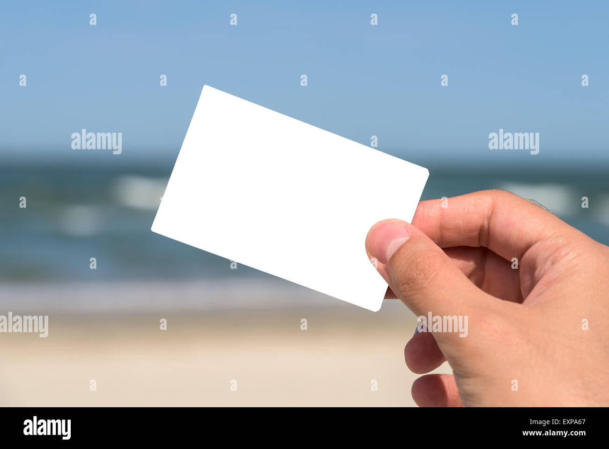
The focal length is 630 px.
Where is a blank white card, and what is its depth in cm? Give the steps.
Location: (285, 197)
Opposite edges: (176, 161), (410, 219)
Span in pixels = sqrt((410 - 176)^2 + (219 - 161)^2) = 241 px
Physical span: about 8.6 cm
Distance from the camera = focal length * physical span / span in pixels = 630 * 8.6 / 241 = 22.5 cm
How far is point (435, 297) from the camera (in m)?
0.191
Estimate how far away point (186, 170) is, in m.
0.226
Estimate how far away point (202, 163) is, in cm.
22.7
